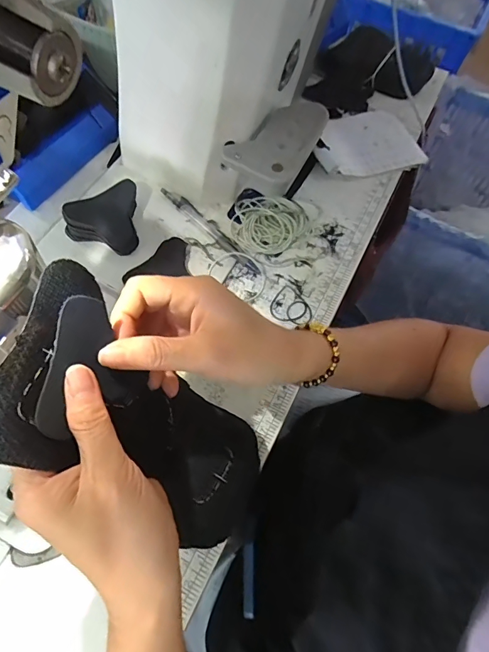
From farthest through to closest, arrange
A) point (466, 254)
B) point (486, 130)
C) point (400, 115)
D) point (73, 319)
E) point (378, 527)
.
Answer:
1. point (486, 130)
2. point (466, 254)
3. point (400, 115)
4. point (378, 527)
5. point (73, 319)

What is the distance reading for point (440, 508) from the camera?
0.223 meters

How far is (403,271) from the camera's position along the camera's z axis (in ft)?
2.441

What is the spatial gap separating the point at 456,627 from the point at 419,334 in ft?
0.734

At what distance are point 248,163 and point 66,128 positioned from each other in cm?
21.1

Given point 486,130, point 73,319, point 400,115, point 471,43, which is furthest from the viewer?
point 471,43

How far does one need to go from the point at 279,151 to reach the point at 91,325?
0.833ft

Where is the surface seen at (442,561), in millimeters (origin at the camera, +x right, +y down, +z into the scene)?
(96, 114, 206)

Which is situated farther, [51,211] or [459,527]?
[51,211]

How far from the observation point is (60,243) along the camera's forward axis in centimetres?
40.0

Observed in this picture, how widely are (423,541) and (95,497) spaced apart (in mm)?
167

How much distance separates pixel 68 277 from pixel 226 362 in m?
0.099

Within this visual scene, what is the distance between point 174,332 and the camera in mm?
265

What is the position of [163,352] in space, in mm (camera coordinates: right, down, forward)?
(-45, 14, 221)

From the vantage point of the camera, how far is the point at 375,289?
2.516 feet

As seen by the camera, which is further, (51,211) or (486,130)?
(486,130)

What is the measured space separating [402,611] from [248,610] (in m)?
0.219

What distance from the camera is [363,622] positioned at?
0.711ft

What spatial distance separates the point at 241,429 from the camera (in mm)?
320

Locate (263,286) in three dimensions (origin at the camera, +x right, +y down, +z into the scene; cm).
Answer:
(1.9, -4.2, 42.6)

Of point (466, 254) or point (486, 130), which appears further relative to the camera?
point (486, 130)

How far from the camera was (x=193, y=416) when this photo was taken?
0.287 m

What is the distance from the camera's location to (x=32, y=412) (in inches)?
7.53
